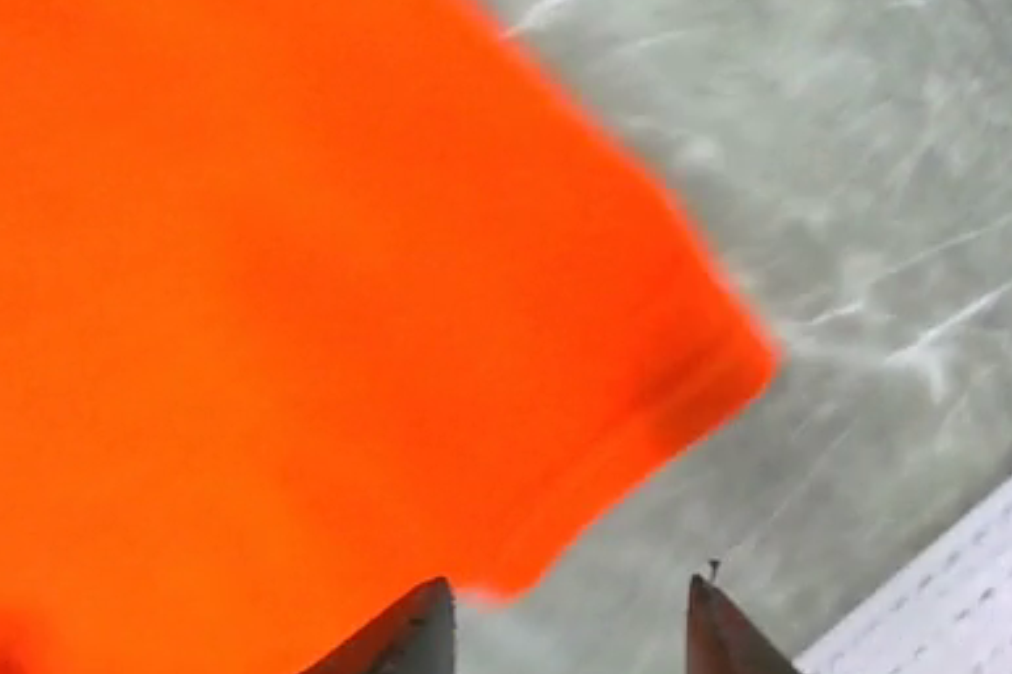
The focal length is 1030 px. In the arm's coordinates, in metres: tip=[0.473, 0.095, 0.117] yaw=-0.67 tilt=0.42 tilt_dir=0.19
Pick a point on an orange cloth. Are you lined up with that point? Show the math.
Orange cloth: pixel (205, 300)
Spot straight below the gripper: (459, 327)
Error right in the picture ≈ -0.053 m
Error up in the picture ≈ 0.013 m
Picture right, in the arm's axes = (cos(yaw), sin(yaw)) = (cos(-0.67), sin(-0.67)) = (0.784, -0.621)
Picture up, in the arm's axes = (-sin(yaw), cos(yaw)) = (0.621, 0.784)
Move = error right * picture right + error up * picture up = -0.053 * (0.784, -0.621) + 0.013 * (0.621, 0.784) = (-0.033, 0.043) m
New position = tip + move = (0.473, 0.095) + (-0.033, 0.043) = (0.440, 0.138) m
Distance to move = sqrt((-0.033)^2 + 0.043^2) = 0.054 m
Lined up (within 0.02 m)? 0.054 >= 0.02, so no
